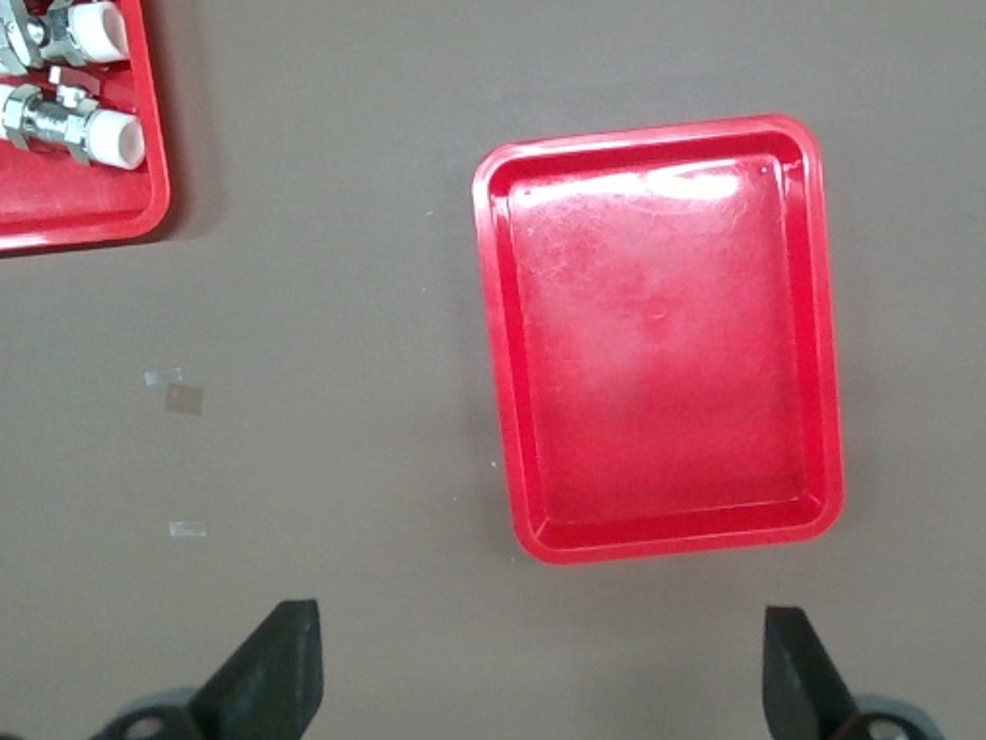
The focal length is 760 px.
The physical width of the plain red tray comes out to 10.4 inches.
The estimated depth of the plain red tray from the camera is 24.0 inches.
